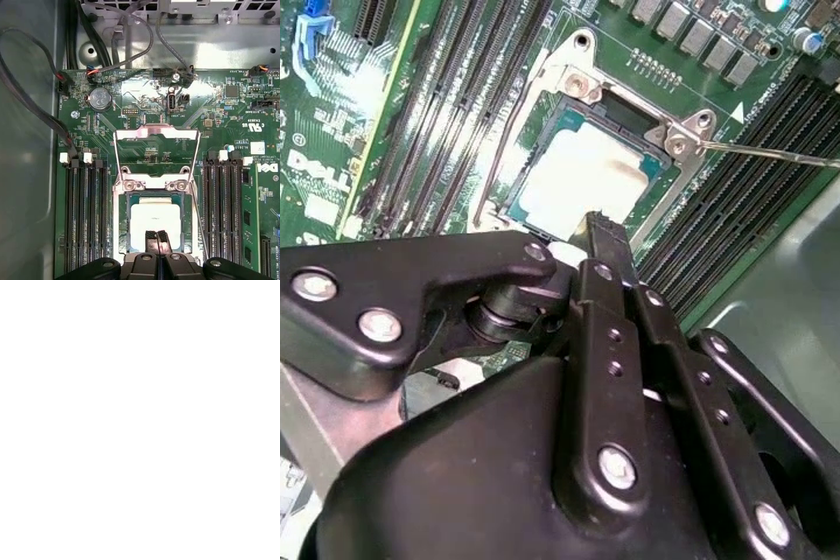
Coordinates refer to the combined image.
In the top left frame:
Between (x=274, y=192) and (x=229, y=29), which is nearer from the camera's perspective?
(x=274, y=192)

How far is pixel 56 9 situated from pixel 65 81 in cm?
7.3

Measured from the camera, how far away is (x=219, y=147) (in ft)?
0.687

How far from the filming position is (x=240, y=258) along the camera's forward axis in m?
0.198

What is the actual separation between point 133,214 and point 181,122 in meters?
0.092

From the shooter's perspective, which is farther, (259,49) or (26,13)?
(259,49)

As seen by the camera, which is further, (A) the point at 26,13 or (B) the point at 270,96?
(B) the point at 270,96

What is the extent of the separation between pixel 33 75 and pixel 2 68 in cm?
5.6

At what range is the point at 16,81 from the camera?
0.447 ft

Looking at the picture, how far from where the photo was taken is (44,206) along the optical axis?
0.640ft

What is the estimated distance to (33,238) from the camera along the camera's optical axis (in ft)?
0.583

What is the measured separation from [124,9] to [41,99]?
0.121 meters

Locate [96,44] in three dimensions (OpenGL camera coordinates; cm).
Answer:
(-4.3, 9.7, -23.6)

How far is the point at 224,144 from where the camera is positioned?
0.687 feet

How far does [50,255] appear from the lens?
0.205 meters

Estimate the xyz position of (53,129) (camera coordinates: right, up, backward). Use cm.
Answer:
(-6.1, 0.8, -16.5)

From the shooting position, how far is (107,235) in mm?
205
